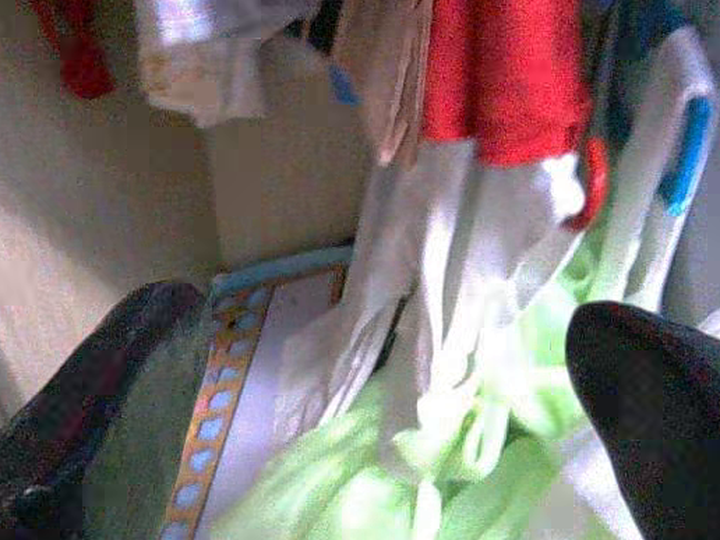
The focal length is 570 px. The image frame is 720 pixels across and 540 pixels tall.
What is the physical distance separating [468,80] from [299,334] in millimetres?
560

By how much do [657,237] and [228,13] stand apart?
0.193 meters

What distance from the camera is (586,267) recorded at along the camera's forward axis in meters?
0.274

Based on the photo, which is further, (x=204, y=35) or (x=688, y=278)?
(x=688, y=278)

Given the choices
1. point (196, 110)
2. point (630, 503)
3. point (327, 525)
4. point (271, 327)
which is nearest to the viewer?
point (630, 503)

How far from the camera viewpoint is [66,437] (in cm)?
5.9

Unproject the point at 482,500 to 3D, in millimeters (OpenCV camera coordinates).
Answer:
(73, 139, 338)

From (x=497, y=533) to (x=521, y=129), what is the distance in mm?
251

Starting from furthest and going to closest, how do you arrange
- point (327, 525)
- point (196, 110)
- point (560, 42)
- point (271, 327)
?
1. point (271, 327)
2. point (196, 110)
3. point (327, 525)
4. point (560, 42)

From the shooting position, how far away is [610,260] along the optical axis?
0.852 feet

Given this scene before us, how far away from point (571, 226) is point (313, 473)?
0.257 meters

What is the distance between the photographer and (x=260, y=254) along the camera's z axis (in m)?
0.861

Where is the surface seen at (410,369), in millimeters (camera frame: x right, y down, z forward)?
(30, 58, 329)

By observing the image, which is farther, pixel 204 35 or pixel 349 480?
pixel 349 480

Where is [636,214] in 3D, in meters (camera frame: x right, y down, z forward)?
(0.119, -0.024, 0.245)

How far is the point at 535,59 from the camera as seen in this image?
16.4 cm

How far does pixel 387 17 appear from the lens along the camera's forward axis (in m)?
0.196

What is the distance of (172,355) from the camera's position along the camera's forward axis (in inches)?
3.21

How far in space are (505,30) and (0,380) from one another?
491 mm

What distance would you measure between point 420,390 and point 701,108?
185mm

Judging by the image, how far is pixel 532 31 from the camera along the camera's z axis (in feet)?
0.529

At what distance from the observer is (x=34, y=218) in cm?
45.7

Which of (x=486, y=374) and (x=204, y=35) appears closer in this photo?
(x=204, y=35)
